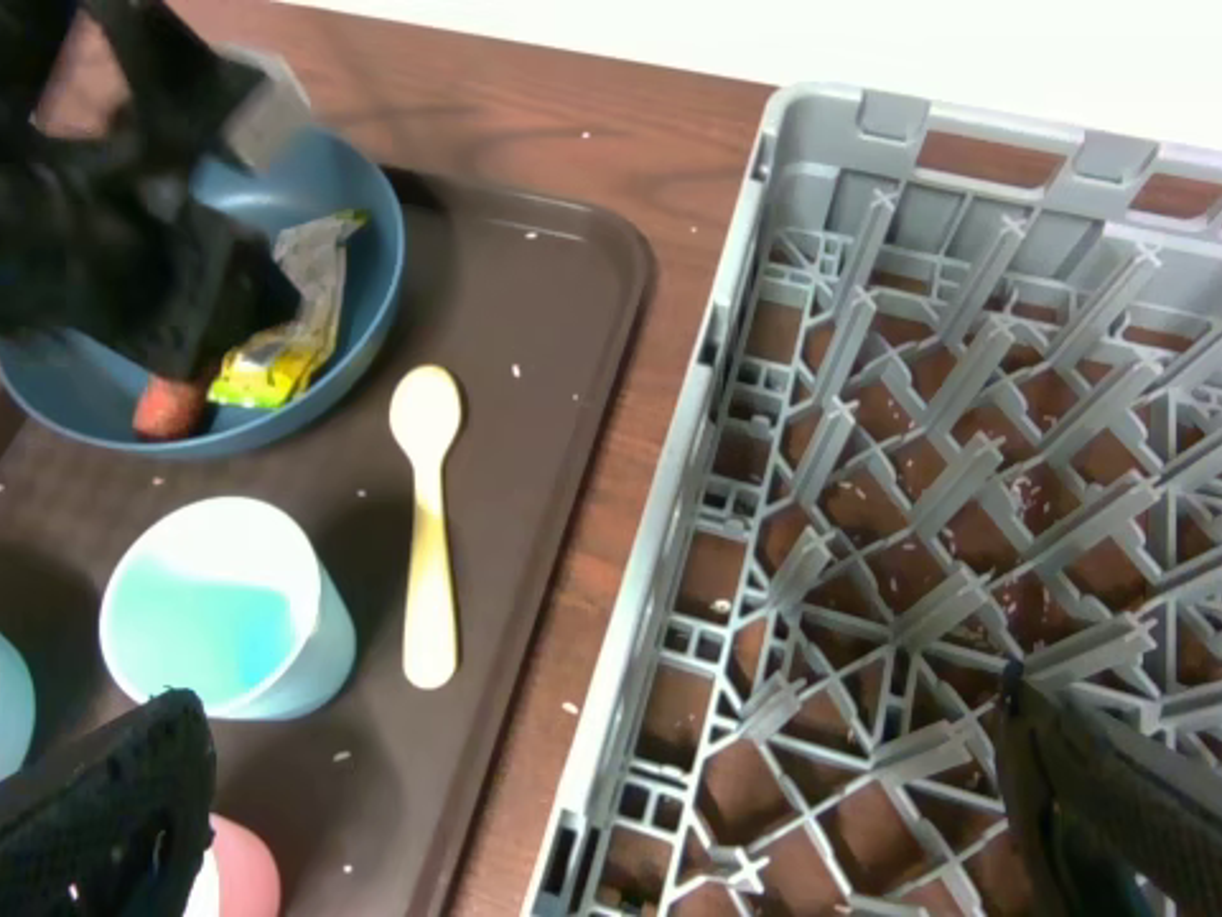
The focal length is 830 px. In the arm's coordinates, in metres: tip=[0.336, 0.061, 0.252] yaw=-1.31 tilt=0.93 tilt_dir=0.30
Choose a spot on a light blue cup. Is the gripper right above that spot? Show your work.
Light blue cup: at (225, 625)
Where the gripper would land: (618, 858)
Gap right in the picture ≈ -0.154 m
Gap up in the picture ≈ 0.079 m
Picture right, in the arm's axes = (cos(yaw), sin(yaw)) = (cos(-1.31), sin(-1.31)) = (0.258, -0.966)
Picture up, in the arm's axes = (-sin(yaw), cos(yaw)) = (0.966, 0.258)
Move = gap right · picture right + gap up · picture up = -0.154 · (0.258, -0.966) + 0.079 · (0.966, 0.258) = (0.037, 0.169) m
Target = tip + move = (0.336, 0.061) + (0.037, 0.169) = (0.373, 0.230) m
Distance to move = √(0.037² + 0.169²) = 0.173 m
Lined up (within 0.02 m)? 0.173 ≥ 0.02, so no
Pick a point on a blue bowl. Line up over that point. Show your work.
Blue bowl: at (72, 380)
Where the gripper would land: (618, 858)
Gap right in the picture ≈ -0.266 m
Gap up in the picture ≈ 0.206 m
Picture right, in the arm's axes = (cos(yaw), sin(yaw)) = (cos(-1.31), sin(-1.31)) = (0.258, -0.966)
Picture up, in the arm's axes = (-sin(yaw), cos(yaw)) = (0.966, 0.258)
Move = gap right · picture right + gap up · picture up = -0.266 · (0.258, -0.966) + 0.206 · (0.966, 0.258) = (0.130, 0.310) m
Target = tip + move = (0.336, 0.061) + (0.130, 0.310) = (0.466, 0.371) m
Distance to move = √(0.130² + 0.310²) = 0.336 m
Already lined up (within 0.02 m)? 0.336 ≥ 0.02, so no
